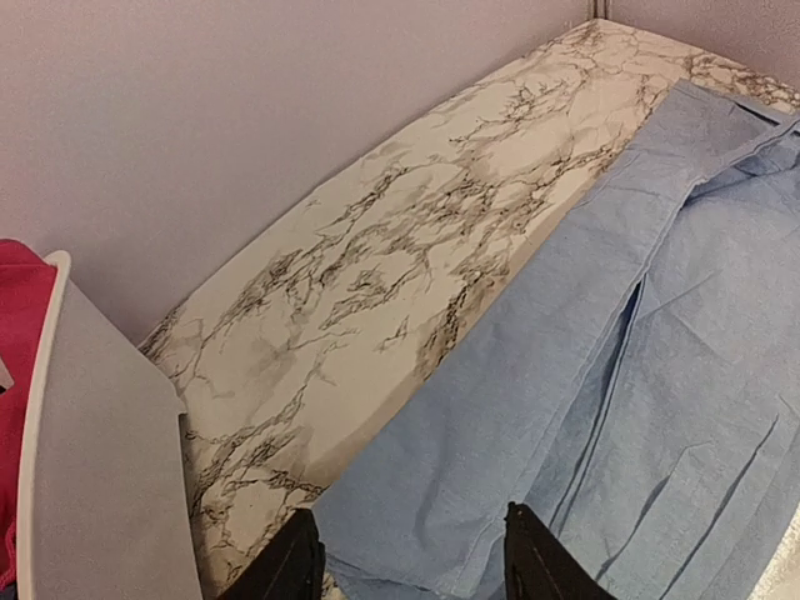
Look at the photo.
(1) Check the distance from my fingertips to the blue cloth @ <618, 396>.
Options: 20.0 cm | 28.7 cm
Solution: 20.0 cm
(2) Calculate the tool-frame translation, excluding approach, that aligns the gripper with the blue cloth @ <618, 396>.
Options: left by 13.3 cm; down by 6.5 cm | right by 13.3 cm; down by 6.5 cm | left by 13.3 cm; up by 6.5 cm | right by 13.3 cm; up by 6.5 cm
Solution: right by 13.3 cm; down by 6.5 cm
